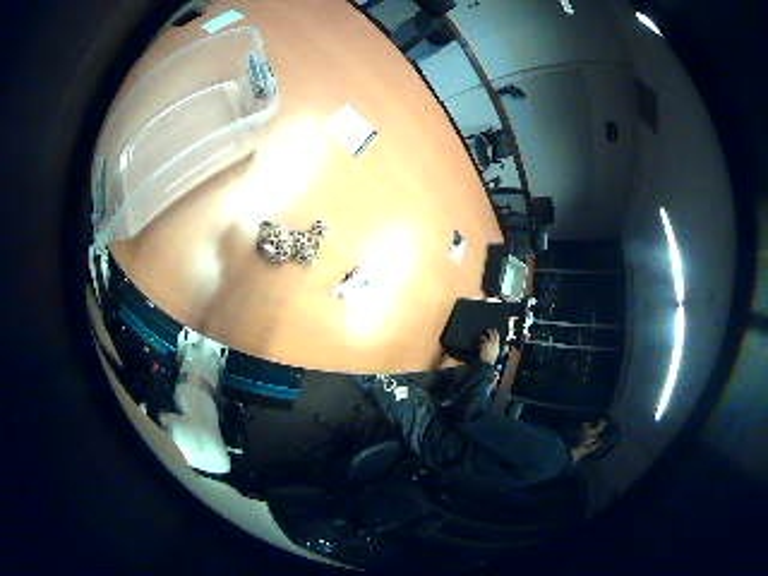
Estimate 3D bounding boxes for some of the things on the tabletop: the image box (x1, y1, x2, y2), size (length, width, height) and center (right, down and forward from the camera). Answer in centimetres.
1. leopard print plush toy: [257, 221, 293, 264], [8.7, 7.1, 7.6], [-25.2, -9.0, 36.7] cm

